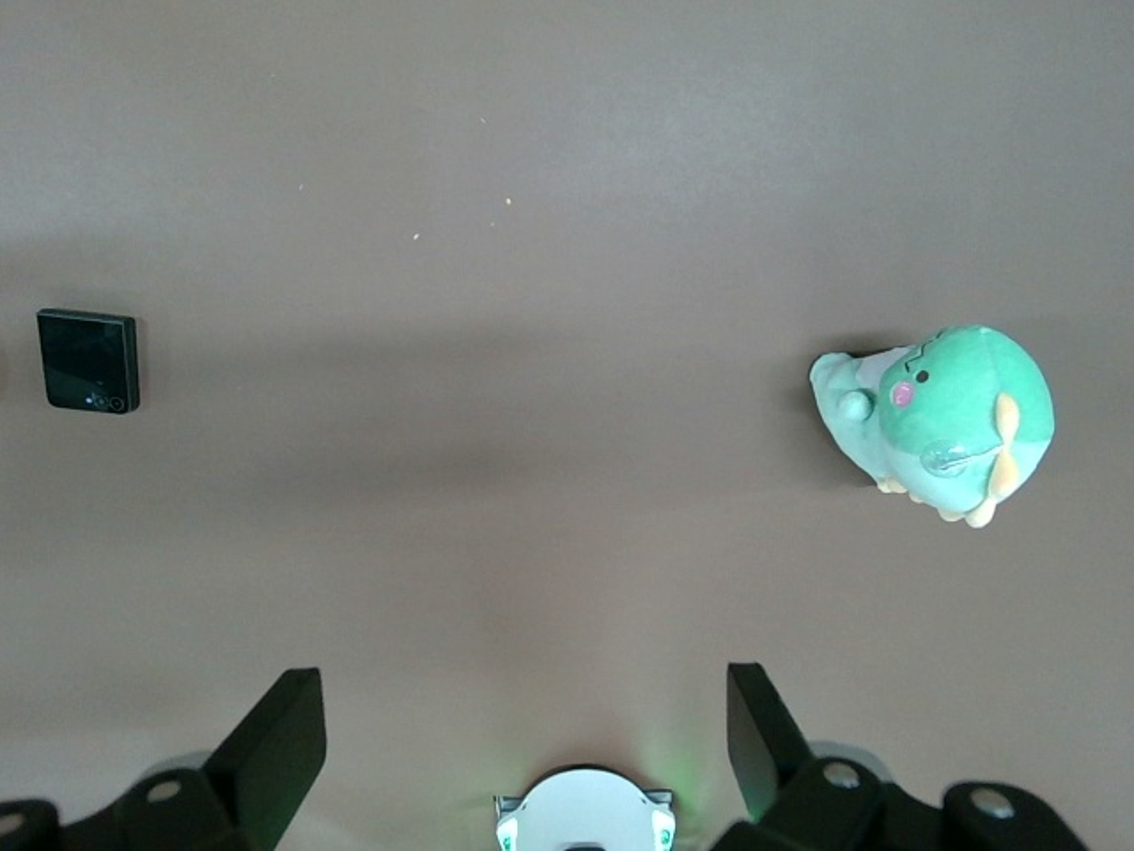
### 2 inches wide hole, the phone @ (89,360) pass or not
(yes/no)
No

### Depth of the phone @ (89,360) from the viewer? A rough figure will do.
23 inches

